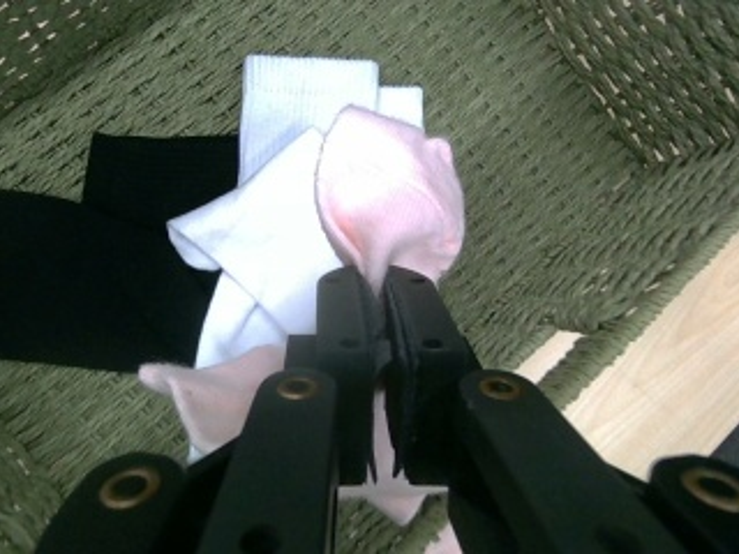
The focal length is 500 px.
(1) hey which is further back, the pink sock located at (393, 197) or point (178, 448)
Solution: point (178, 448)
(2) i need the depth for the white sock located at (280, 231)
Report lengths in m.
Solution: 0.235 m
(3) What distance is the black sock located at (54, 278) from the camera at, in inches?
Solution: 8.9 in
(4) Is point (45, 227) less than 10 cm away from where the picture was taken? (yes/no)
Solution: no
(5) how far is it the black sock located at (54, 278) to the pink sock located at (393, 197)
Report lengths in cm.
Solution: 18.1 cm
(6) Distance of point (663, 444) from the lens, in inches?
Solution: 13.1 in
